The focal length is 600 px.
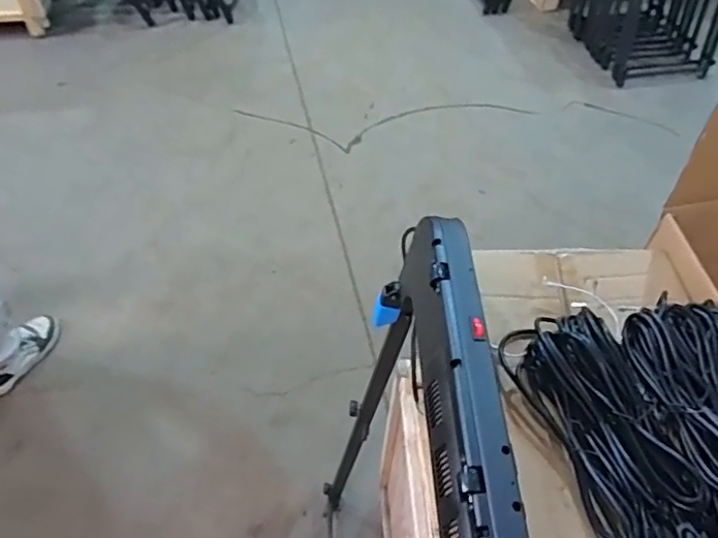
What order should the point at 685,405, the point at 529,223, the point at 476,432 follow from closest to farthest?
the point at 476,432 → the point at 685,405 → the point at 529,223

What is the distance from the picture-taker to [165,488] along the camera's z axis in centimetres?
154.9

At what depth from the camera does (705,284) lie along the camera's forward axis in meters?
0.789

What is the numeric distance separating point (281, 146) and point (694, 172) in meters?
1.842

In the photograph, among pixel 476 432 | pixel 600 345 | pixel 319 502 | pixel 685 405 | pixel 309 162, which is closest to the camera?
pixel 476 432

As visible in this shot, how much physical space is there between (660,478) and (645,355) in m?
0.142

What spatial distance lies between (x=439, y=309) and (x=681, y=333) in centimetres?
30.9

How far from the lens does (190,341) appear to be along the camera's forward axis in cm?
182.5

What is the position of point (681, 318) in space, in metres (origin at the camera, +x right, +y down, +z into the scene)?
(0.396, 0.061, 0.711)

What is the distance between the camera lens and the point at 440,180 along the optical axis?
234.1 centimetres

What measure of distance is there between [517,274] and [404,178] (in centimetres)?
152.3

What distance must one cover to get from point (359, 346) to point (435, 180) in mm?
869

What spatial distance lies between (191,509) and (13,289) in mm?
938

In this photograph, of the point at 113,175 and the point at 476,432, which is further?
the point at 113,175

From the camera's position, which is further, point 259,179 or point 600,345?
point 259,179

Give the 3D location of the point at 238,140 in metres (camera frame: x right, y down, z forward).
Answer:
(-0.485, -0.515, 2.490)

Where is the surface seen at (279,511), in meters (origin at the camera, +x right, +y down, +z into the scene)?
(-0.205, 0.634, 1.529)

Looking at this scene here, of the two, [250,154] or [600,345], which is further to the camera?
[250,154]

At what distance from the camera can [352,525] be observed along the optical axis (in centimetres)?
147.8

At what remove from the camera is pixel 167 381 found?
1.750 meters

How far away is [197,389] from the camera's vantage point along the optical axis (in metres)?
1.717

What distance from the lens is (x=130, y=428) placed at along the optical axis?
1.673 meters

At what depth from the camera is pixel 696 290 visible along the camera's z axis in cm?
79.1
